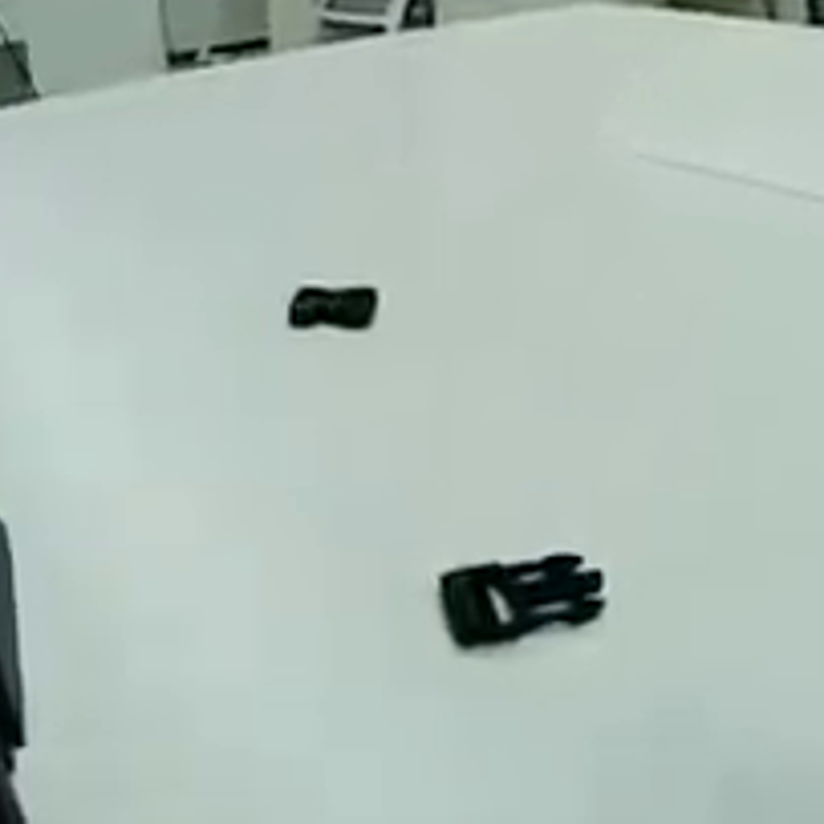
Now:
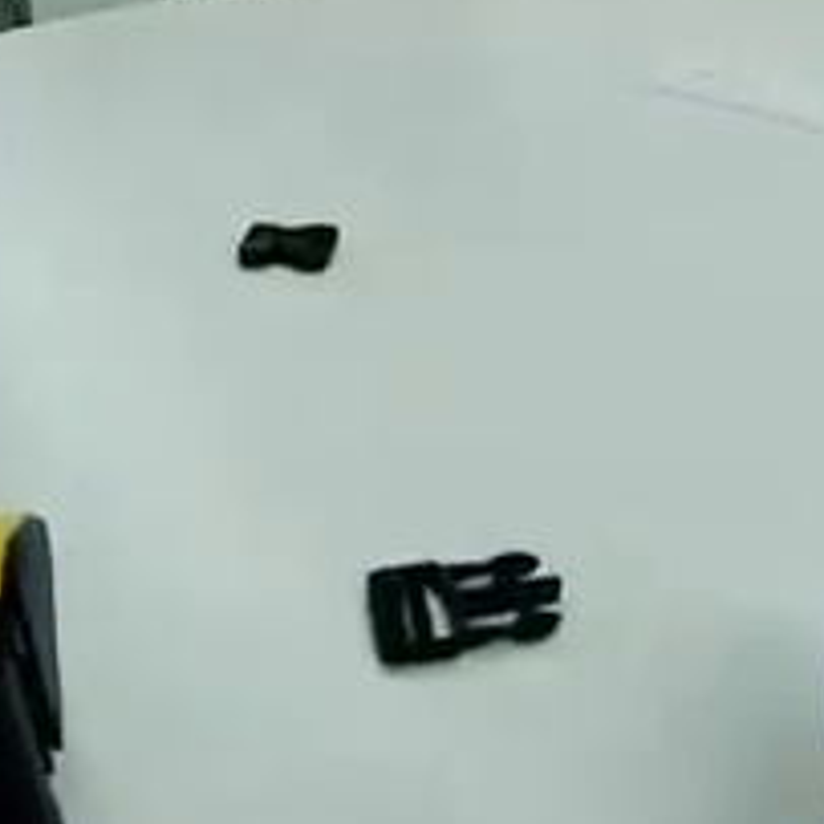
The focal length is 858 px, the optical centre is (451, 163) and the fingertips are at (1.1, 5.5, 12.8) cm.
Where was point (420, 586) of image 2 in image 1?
[484, 583]
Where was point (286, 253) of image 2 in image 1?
[330, 313]
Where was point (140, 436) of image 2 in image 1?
[212, 474]
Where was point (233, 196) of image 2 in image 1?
[276, 262]
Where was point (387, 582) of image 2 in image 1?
[456, 581]
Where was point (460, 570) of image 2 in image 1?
[518, 568]
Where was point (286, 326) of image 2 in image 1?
[332, 377]
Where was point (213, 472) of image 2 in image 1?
[284, 501]
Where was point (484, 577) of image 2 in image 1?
[538, 574]
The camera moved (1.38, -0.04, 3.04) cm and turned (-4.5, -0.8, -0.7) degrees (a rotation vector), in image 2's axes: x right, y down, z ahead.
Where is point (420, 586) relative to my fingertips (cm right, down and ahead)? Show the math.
In image 1: (484, 583)
Lens distortion: large, but it mostly cancels out here
Corrected for the turn = (484, 583) rotated by (4.5, 0.8, 0.7) degrees = (490, 503)
Shift in y = 503 - 586 = -83 px
Pixels from centre = 503 - 163 = 340 px
Depth = (focal length * move down - pixels from centre * move ahead) / shift = (858 * (-0.04) - 340 * 3.04) / (-83) = (-34.32 - 1033.6) / (-83) = -1067.92 / (-83) = 12.9 cm
Right of the camera: about -0.5 cm
Down from the camera: about 7.0 cm
Offset = (right, down, depth) - fingertips = (-0.5, 7.0, 12.9) - (1.1, 5.5, 12.8) = (-1.6, 1.5, 0.1) cm
Between the fingers? maybe
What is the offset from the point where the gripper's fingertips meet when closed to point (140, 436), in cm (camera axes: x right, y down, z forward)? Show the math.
In image 1: (212, 474)
Lens distortion: too large to triangulate
Depth: about 18.2 cm
Right of the camera: about -7.2 cm
Down from the camera: about 6.3 cm
Offset = (right, down, depth) - fingertips = (-7.2, 6.3, 18.2) - (1.1, 5.5, 12.8) = (-8.3, 0.8, 5.4) cm
Between the fingers? no
